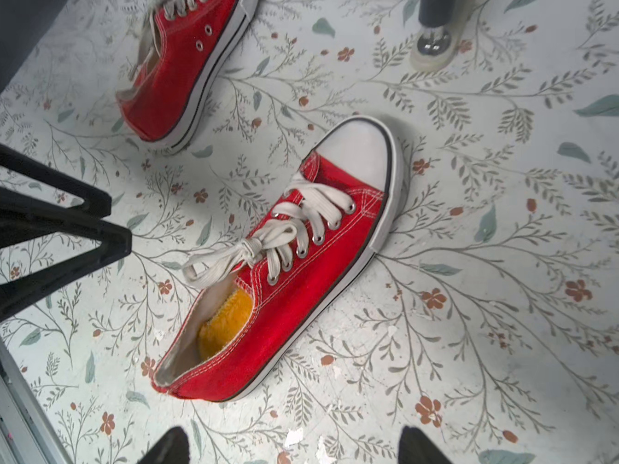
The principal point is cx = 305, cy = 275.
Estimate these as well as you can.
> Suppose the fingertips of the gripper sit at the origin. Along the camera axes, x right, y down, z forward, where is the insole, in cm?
(-5.9, -0.8, 14.0)
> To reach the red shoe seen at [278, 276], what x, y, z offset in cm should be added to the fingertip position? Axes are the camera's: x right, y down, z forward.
(-1.3, -4.6, 11.5)
